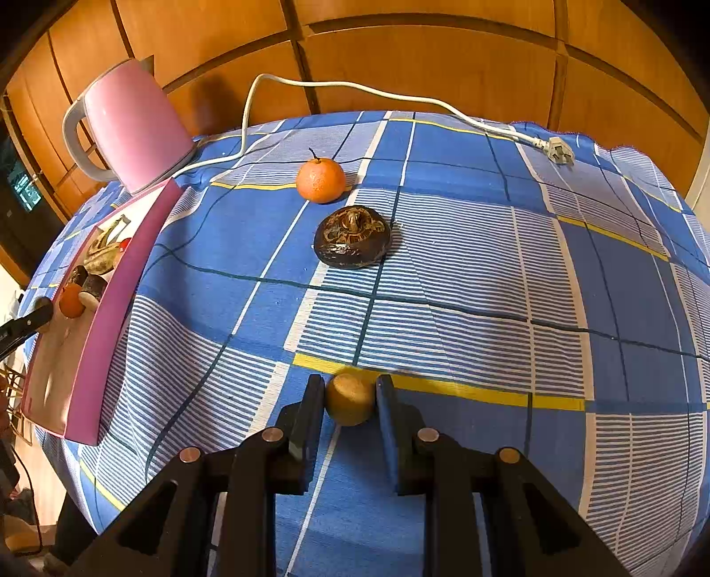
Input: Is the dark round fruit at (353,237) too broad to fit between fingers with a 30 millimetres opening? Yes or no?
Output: Yes
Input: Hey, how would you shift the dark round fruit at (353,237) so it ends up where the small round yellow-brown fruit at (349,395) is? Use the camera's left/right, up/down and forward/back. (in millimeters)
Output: Left 3 millimetres / down 77 millimetres / back 46 millimetres
